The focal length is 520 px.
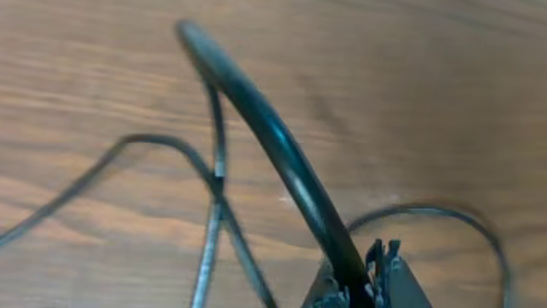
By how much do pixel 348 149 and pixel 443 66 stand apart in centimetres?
9.6

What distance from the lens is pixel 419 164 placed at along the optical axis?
1.118 ft

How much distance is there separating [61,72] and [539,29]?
0.344 m

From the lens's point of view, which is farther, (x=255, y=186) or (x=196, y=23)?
(x=196, y=23)

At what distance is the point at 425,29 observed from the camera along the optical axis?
370mm

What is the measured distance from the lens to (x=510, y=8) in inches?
14.76

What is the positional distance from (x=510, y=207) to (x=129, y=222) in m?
0.244

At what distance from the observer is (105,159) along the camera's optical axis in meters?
0.344

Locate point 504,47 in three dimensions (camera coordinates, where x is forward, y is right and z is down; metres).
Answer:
(0.366, 0.173, -0.080)

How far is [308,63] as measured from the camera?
36.2 cm

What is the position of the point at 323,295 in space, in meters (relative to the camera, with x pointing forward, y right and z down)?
(0.087, 0.008, 0.023)

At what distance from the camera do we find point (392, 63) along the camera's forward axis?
36.2 centimetres

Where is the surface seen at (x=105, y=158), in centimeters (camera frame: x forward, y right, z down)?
(34.5, -10.3, 0.2)

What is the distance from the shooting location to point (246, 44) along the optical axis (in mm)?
367

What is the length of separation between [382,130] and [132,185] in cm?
16.4

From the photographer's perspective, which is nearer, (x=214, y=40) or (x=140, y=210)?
(x=140, y=210)

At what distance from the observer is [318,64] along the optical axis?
0.362 metres

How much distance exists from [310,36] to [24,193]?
0.207 meters

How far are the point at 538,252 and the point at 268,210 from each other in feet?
0.583

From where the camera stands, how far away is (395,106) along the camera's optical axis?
353 mm

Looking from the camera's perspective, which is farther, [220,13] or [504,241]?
[220,13]
